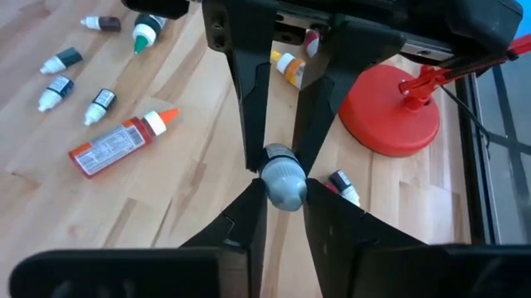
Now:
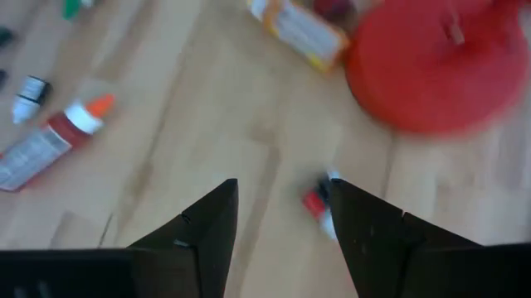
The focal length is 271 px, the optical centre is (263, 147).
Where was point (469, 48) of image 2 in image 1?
[409, 103]
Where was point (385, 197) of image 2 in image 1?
[370, 191]
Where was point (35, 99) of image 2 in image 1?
[105, 107]
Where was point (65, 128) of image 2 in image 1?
[143, 127]
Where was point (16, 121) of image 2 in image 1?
[86, 122]
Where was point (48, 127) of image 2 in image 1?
[131, 125]
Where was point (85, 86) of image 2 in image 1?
[146, 102]
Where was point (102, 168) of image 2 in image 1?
[162, 164]
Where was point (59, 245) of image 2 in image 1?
[125, 224]
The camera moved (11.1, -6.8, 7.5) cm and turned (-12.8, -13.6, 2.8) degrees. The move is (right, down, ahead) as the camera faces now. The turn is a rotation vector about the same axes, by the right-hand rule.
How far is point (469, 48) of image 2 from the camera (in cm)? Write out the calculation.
Same point in image 1: (409, 103)
Lens distortion: small
Without the rotation = (409, 103) rotated by (12.8, 13.6, -2.8) degrees = (518, 11)
Disparity in x = 518 - 469 = 49 px
Pixels from centre = 518 - 263 = 255 px
Depth = (focal length × move right - pixels from centre × move ahead) / disparity = (271 × 11.1 - 255 × 7.5) / 49 = (3008.1 - 1912.5) / 49 = 1095.6 / 49 = 22.4 cm
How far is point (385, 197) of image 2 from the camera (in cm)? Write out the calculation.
Same point in image 1: (370, 191)
Lens distortion: small
Without the rotation = (370, 191) rotated by (12.8, 13.6, -2.8) degrees = (453, 124)
Disparity in y = 124 - 197 = -73 px
Pixels from centre = 124 - 147 = -23 px
Depth = (focal length × move down - pixels from centre × move ahead) / disparity = (271 × (-6.8) - (-23) × 7.5) / (-73) = (-1842.8 - (-172.5)) / (-73) = -1670.3 / (-73) = 22.9 cm
